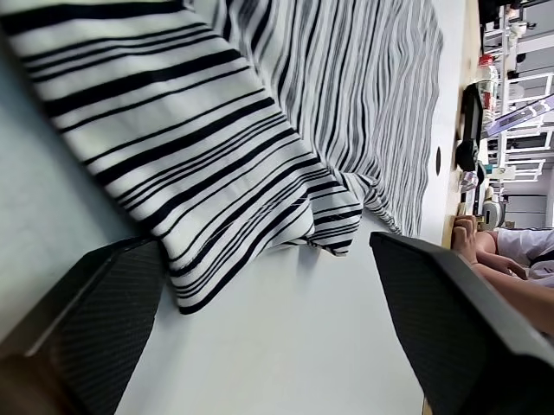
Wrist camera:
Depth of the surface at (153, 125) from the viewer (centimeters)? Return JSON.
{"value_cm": 8.0}
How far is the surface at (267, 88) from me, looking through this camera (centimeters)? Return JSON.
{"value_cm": 11.4}
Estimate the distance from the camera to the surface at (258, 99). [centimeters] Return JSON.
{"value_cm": 10.6}
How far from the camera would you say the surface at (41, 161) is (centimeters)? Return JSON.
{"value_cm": 6.8}
